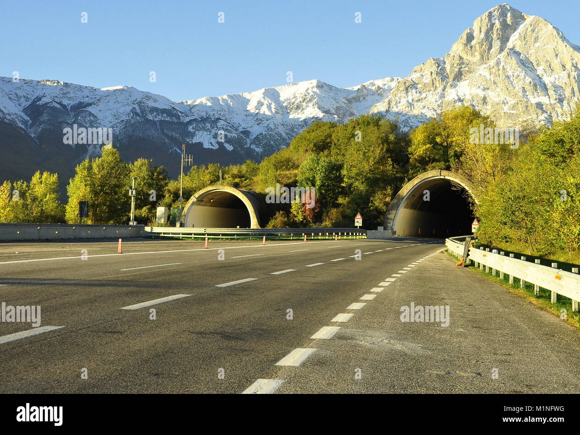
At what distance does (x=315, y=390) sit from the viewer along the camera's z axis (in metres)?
4.57

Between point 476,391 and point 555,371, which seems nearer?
point 476,391

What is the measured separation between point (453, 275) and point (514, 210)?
1360cm

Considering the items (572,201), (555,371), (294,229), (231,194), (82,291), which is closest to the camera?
(555,371)

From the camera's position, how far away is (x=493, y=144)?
47305 mm

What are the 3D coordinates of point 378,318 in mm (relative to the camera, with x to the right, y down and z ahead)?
(1429, 1627, 8663)

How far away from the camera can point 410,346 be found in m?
6.64

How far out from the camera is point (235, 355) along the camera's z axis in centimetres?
575

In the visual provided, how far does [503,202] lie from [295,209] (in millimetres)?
43028

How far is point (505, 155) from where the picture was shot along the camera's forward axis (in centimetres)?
5112

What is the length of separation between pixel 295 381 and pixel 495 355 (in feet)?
9.23

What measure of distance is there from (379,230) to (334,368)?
64.2 metres

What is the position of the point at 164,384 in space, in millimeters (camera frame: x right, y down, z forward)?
(-1053, 1406, 4543)

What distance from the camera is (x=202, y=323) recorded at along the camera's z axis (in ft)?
24.5

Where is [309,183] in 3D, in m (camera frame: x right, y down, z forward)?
(2.65, -4.66, 74.56)

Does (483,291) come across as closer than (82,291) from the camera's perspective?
No

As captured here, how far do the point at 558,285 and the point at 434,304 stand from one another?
2.48 m

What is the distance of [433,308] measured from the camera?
10124mm

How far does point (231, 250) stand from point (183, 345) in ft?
72.9

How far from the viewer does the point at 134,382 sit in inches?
179

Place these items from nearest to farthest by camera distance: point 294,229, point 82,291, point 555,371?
point 555,371 < point 82,291 < point 294,229

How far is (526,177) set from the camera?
30.3 meters

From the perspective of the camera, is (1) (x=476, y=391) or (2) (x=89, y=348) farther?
(2) (x=89, y=348)
